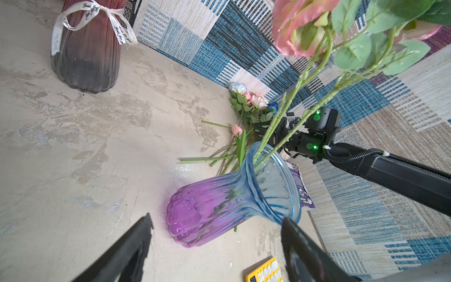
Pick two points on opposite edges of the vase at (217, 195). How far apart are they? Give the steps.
True span: about 23.0 cm
Edge pixels: (166, 208), (293, 178)
Span in the image = sqrt((293 - 166)^2 + (208 - 178)^2) = 130 px
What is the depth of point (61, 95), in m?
0.287
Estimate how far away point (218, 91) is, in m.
0.681
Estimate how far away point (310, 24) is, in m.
0.134
